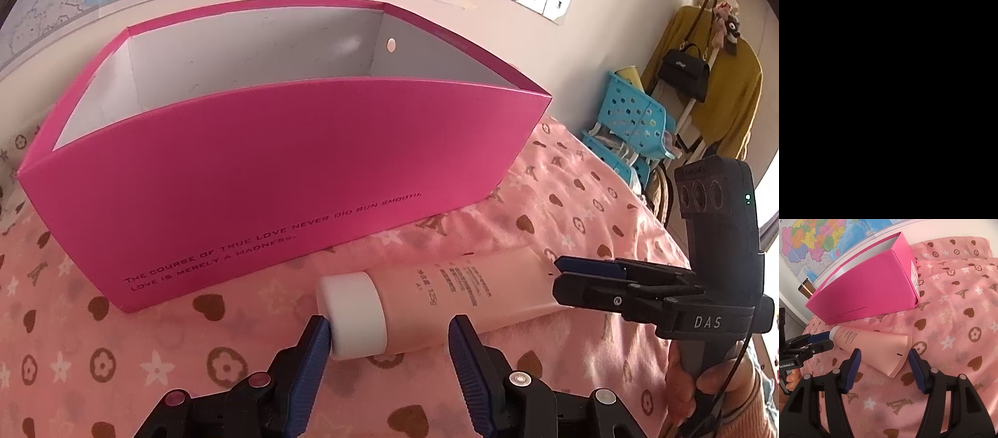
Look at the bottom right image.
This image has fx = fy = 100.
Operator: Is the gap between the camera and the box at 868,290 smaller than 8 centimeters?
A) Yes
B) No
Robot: B)
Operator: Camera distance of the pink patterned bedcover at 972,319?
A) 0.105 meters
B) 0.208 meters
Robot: A)
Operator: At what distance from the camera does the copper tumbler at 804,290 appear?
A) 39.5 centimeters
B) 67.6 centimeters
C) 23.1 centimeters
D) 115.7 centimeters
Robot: A)
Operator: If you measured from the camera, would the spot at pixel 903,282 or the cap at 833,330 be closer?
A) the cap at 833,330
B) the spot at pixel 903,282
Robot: B)
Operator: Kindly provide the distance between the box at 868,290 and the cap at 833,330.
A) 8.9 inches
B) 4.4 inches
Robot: B)
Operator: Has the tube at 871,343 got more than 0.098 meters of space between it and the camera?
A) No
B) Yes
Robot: B)
